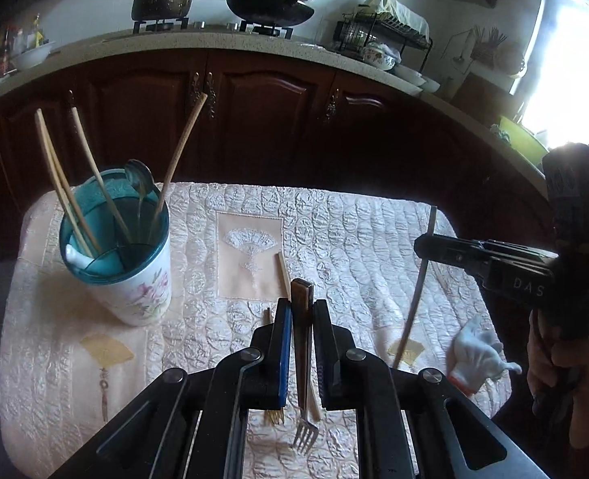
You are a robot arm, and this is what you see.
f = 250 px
(1) How far from the camera would you say the surface at (390, 338) is? Tell me briefly.
Solution: I'd say 30.8 centimetres.
(2) For this image, determine the depth of the surface at (159, 142). Tell me briefly.
Solution: The surface at (159, 142) sits about 65.3 centimetres away.
(3) Depth estimate for the surface at (270, 252), please. Tell me briefly.
Solution: That's 36.6 centimetres.
(4) Range to the surface at (195, 396)? Tell me briefly.
Solution: It's about 6.0 centimetres away.
(5) Checking: how far is the surface at (390, 338) from the surface at (198, 75)? Tell me briefly.
Solution: Around 75.5 centimetres.
(6) Which one is more in the foreground, the surface at (195, 233) or the surface at (260, 97)? Tell me briefly.
Solution: The surface at (195, 233) is closer.
(7) Can you tell how far the surface at (198, 75) is from the camera? Tell me briefly.
Solution: Around 54.8 centimetres.
